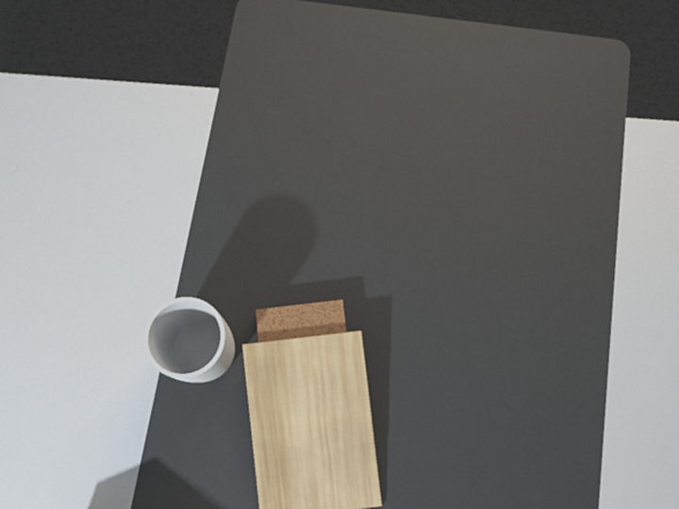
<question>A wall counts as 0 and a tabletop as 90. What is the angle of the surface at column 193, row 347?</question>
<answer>Approximately 90°.</answer>
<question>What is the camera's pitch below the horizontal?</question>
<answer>Approximately 75°.</answer>
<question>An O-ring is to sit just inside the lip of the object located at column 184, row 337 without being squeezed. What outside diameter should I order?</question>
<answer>Approximately 2.3 inches.</answer>
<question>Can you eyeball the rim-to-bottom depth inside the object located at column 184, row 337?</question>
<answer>Approximately 2.8 inches.</answer>
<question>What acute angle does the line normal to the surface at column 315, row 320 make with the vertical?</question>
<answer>Approximately 0°.</answer>
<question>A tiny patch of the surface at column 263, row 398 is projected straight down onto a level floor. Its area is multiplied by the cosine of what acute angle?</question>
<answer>Approximately 10°.</answer>
